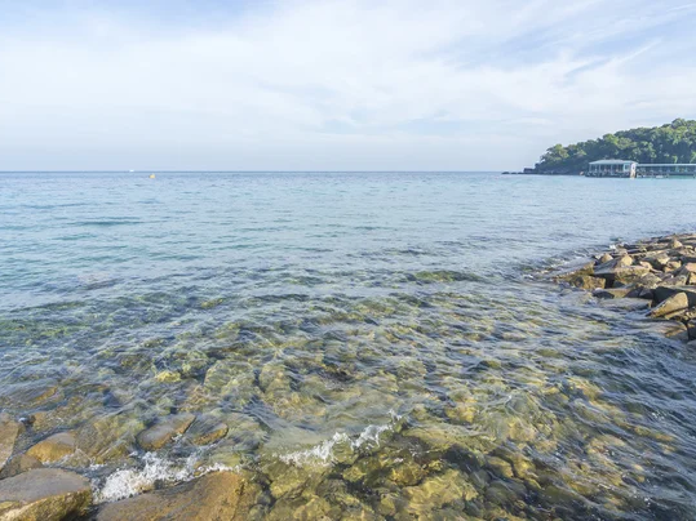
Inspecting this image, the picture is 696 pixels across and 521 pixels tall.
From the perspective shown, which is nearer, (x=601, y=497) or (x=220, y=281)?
(x=601, y=497)

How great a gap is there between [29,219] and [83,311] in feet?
77.4

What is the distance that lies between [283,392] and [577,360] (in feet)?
18.7

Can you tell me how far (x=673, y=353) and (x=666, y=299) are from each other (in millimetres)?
2985

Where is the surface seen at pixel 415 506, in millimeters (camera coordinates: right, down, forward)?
(742, 2717, 4642)

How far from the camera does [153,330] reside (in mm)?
9730

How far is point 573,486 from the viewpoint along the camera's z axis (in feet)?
15.9

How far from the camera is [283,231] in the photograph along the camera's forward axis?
80.6 ft

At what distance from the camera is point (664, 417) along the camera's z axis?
20.8 ft

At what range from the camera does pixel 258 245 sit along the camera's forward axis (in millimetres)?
20159

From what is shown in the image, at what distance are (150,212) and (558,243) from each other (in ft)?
98.8

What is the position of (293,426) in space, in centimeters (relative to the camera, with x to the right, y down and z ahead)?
(-79, 242, 614)

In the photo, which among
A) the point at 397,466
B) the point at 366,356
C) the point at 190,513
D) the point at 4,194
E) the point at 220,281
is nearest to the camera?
the point at 190,513

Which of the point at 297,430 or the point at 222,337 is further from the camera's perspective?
the point at 222,337

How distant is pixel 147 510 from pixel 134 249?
1674 cm

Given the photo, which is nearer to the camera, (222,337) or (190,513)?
(190,513)

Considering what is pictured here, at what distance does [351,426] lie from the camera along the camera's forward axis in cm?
608

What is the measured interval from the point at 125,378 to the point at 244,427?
2903mm

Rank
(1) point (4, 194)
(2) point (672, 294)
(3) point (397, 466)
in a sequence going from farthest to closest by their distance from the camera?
(1) point (4, 194) → (2) point (672, 294) → (3) point (397, 466)

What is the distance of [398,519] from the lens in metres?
4.46

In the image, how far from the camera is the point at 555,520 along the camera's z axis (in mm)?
4392

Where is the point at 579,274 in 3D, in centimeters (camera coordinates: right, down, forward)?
(817, 49, 1483)

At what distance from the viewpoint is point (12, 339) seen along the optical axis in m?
9.29
